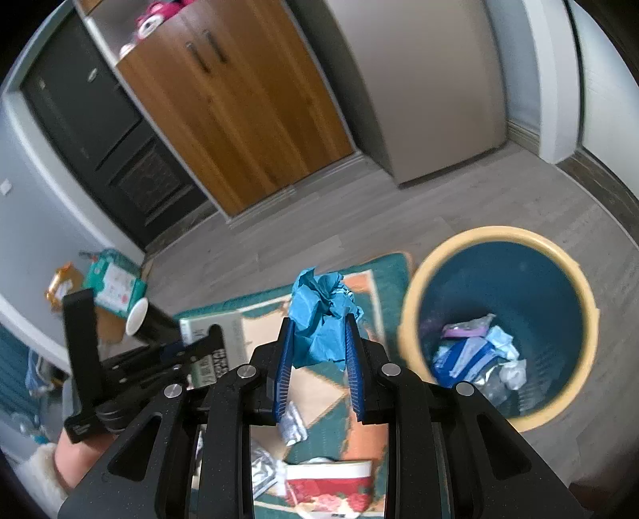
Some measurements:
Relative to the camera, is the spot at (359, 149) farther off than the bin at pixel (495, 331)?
yep
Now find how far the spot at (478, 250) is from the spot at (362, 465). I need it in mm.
301 millimetres
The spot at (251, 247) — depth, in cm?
94.8 centimetres
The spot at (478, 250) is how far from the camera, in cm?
29.0 centimetres
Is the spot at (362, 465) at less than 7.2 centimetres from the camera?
nope
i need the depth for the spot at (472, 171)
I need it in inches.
27.9 inches
